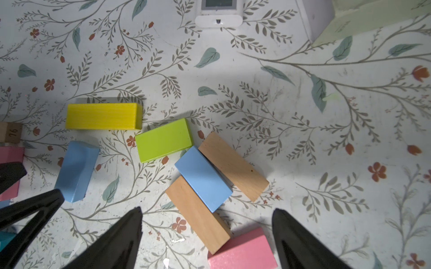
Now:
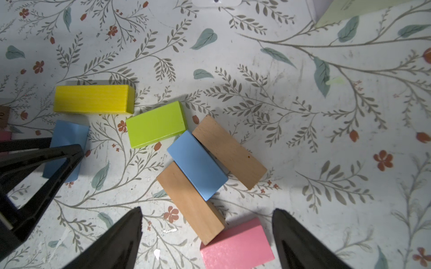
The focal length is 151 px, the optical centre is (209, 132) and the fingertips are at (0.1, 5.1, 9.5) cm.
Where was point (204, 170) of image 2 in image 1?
[210, 182]
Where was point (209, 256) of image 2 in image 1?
[216, 264]
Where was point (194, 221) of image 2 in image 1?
[201, 231]
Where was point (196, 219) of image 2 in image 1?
[202, 229]
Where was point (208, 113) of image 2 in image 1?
[212, 129]
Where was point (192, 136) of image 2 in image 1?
[198, 151]
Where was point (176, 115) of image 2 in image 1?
[183, 131]
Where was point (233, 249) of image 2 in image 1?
[238, 257]
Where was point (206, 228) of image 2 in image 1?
[212, 238]
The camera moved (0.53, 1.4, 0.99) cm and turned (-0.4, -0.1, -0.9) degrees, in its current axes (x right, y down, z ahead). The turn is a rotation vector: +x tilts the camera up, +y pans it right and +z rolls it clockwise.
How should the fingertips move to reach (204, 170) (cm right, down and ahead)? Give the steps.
Match in image 1: (210, 182)
Lens distortion: small
Corrected for the turn = (210, 182) rotated by (0.4, 0.1, 0.9) degrees = (209, 181)
Shift in y = 181 - 170 = 11 px
Pixels from centre = 181 - 132 = 49 px
Depth = (focal length * move down - pixels from centre * move ahead) / shift = (151 * 1.4 - 49 * 0.99) / 11 = (211.4 - 48.51) / 11 = 162.89 / 11 = 14.8 cm
Right of the camera ~ -0.4 cm
Down from the camera ~ 3.5 cm
Offset = (right, down, depth) - fingertips = (-0.4, 3.5, 14.8) - (0.1, 5.1, 9.5) = (-0.5, -1.6, 5.3) cm
Would closing now pinch that exact spot? no
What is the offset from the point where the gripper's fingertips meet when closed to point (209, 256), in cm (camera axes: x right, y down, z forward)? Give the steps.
Match in image 1: (216, 264)
Lens distortion: small
Corrected for the turn = (216, 264) rotated by (0.4, 0.1, 0.9) degrees = (214, 262)
Shift in y = 262 - 256 = 6 px, too small to triangulate
Estimated depth ~ 13.8 cm
Right of the camera ~ 0.1 cm
Down from the camera ~ 10.6 cm
Offset = (right, down, depth) - fingertips = (0.1, 10.6, 13.8) - (0.1, 5.1, 9.5) = (0.0, 5.5, 4.3) cm
Would closing now pinch that exact spot? no
